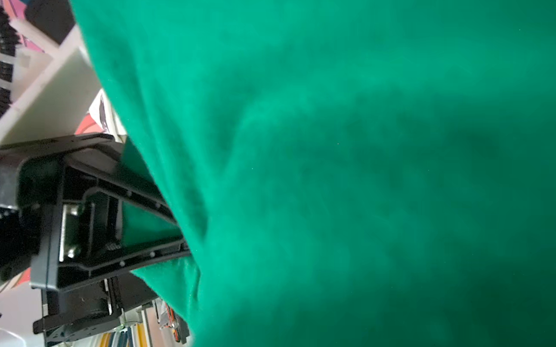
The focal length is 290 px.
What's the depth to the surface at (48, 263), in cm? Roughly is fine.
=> Approximately 15 centimetres
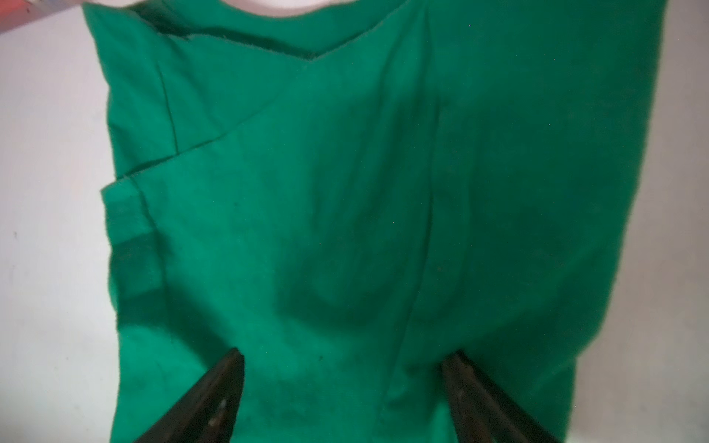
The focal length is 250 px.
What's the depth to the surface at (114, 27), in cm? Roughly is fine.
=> Approximately 16 centimetres
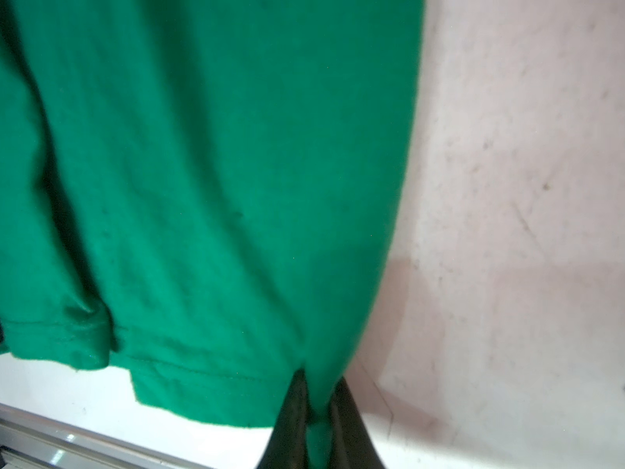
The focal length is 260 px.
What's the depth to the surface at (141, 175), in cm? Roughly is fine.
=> Approximately 9 centimetres
